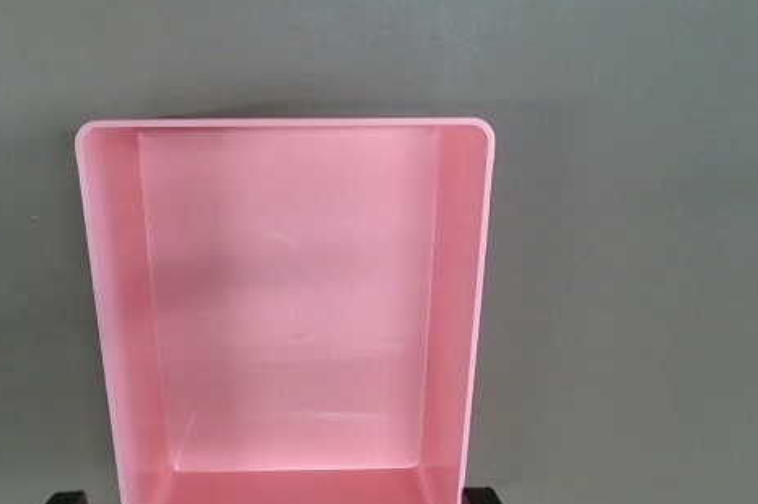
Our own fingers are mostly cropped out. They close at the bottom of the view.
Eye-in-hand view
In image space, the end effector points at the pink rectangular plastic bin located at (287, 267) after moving up.
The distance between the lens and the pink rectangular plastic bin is 0.49 m.
